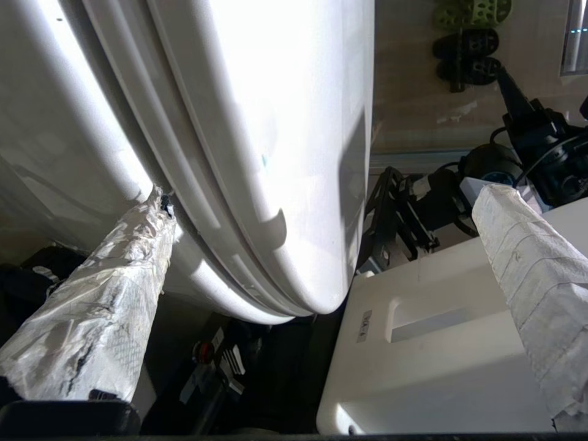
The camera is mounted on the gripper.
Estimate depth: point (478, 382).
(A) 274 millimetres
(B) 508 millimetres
A
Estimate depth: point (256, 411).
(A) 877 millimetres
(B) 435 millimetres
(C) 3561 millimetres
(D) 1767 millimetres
B
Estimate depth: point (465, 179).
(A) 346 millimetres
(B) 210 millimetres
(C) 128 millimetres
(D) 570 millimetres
D
